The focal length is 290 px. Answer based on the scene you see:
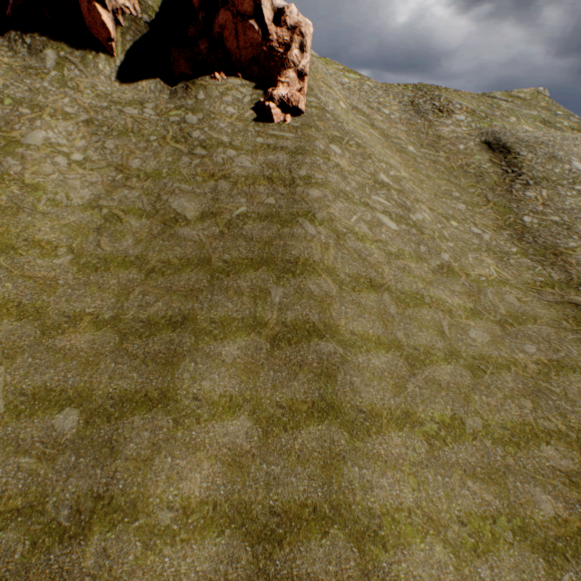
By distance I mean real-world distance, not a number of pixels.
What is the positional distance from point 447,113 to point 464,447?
40.1 m

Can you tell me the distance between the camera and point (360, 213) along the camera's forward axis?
57.0ft

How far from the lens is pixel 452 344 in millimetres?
13805

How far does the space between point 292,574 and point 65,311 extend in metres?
12.4

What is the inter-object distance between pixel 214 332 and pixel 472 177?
91.1 ft

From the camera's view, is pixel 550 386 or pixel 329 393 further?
pixel 550 386

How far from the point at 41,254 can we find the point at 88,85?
14102 millimetres

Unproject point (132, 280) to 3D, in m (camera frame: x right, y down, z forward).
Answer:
(-7.23, -0.48, 13.27)

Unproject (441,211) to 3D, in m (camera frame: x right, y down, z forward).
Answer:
(11.42, -6.00, 21.95)

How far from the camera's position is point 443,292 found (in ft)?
52.3

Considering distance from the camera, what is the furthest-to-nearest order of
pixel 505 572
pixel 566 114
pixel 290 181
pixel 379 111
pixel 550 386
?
pixel 566 114 → pixel 379 111 → pixel 290 181 → pixel 550 386 → pixel 505 572

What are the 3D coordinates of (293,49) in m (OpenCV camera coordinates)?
(0.24, -18.30, 22.06)

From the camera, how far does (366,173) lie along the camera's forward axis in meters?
19.9

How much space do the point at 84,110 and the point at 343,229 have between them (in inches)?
715

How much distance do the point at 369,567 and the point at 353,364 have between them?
600 centimetres

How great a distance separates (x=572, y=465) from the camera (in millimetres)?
10781

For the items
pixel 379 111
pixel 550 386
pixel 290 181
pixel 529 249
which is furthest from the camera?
pixel 379 111

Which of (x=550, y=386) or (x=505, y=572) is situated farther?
(x=550, y=386)

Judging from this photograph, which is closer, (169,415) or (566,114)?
(169,415)

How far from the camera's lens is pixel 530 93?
52.1m

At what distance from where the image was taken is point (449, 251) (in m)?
18.8

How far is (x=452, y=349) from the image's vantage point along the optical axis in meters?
13.6

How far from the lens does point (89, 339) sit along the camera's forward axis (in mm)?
11539
